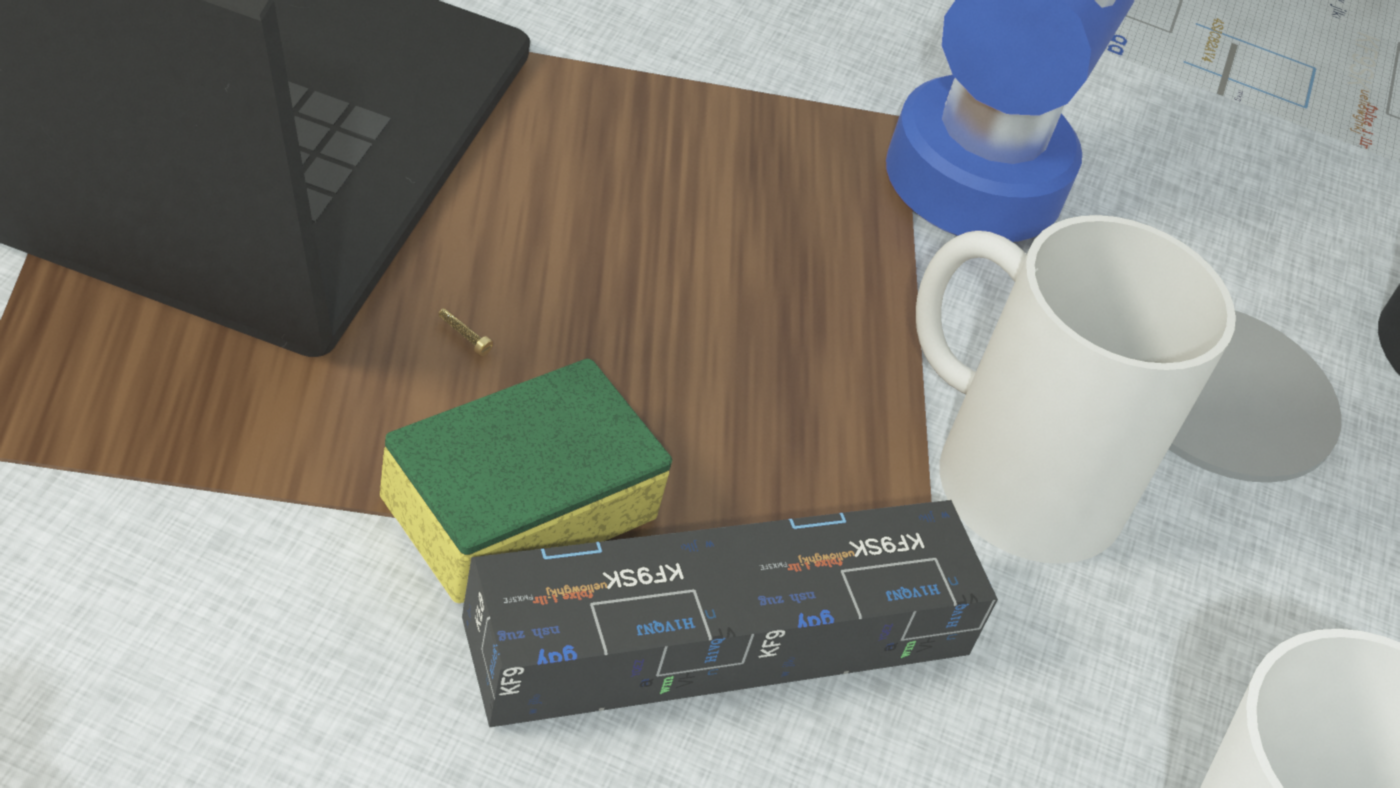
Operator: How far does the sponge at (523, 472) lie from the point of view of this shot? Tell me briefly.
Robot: About 647 mm from the camera.
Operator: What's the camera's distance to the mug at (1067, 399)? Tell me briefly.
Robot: Close to 652 mm.
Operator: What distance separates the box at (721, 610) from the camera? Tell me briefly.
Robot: Roughly 621 mm from the viewpoint.
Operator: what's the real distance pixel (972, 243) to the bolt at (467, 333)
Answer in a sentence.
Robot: I'd say 198 mm.
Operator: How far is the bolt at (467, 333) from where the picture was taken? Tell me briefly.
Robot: About 727 mm from the camera.
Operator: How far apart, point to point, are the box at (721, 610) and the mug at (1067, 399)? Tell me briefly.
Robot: ~144 mm
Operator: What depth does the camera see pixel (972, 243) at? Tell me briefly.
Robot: Estimated at 691 mm.
